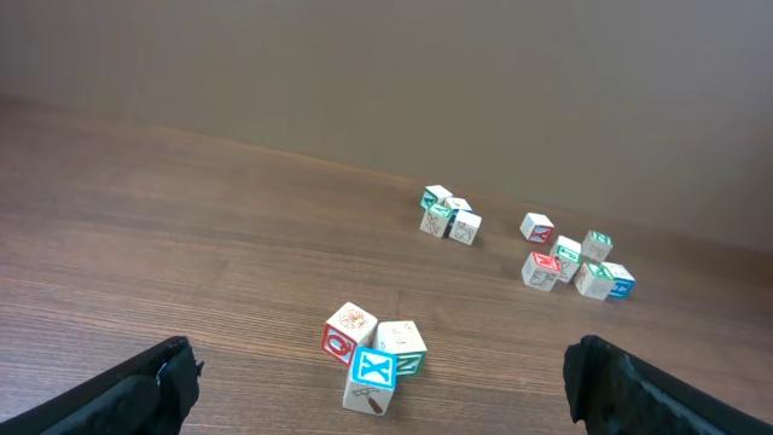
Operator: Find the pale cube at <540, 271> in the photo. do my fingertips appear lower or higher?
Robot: lower
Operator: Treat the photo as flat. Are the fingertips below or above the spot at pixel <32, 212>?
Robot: below
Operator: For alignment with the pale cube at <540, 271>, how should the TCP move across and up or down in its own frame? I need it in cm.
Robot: 17.3 centimetres right / 17.5 centimetres down
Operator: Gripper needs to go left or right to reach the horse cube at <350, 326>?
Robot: left
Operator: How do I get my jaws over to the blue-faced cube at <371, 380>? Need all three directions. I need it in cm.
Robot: 1.0 centimetres left / 13.7 centimetres down / 11.4 centimetres forward
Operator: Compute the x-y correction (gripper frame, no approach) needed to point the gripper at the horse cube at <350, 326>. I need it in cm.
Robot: 2.6 centimetres left / 12.9 centimetres down
